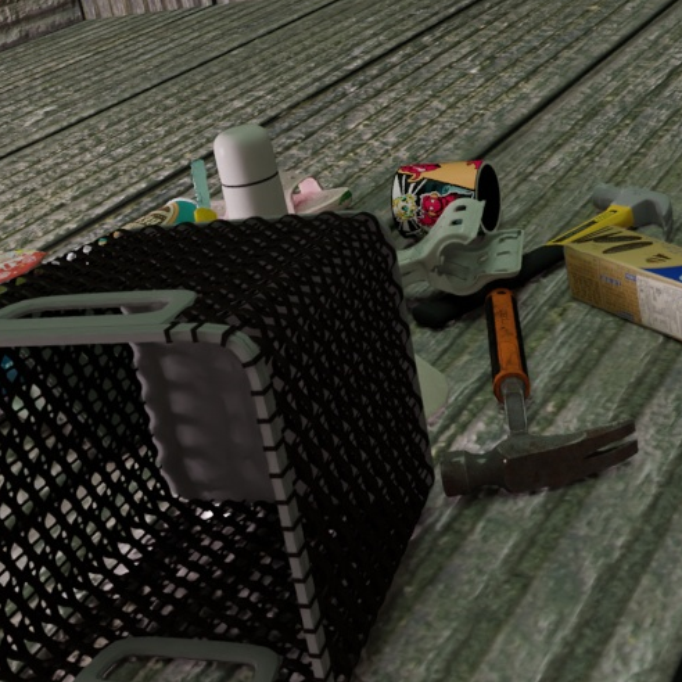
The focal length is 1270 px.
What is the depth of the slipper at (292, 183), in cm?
157.6
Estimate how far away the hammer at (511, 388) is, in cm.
101.8
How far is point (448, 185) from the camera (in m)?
1.36
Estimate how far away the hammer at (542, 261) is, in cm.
125.6
